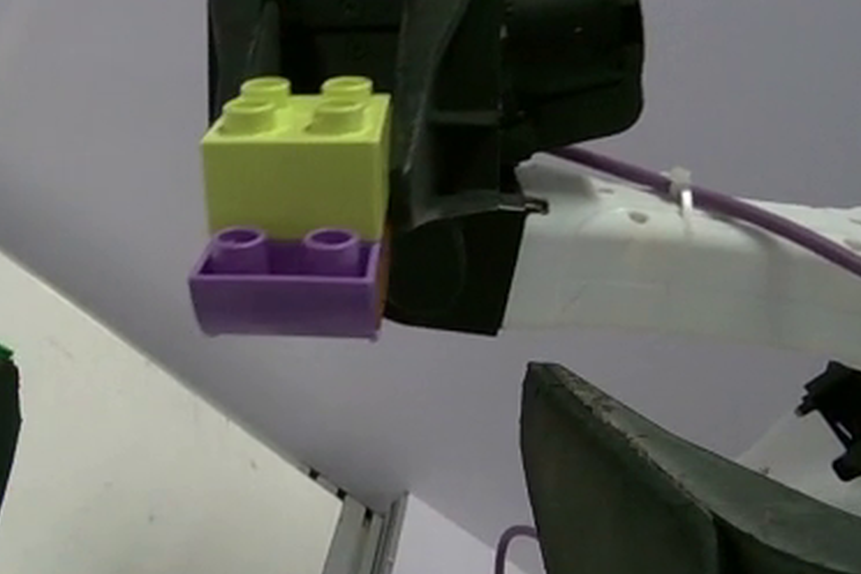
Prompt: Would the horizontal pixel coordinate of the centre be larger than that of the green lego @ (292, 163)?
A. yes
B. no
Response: A.

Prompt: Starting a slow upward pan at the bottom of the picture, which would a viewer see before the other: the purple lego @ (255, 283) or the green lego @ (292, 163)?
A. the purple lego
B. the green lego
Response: A.

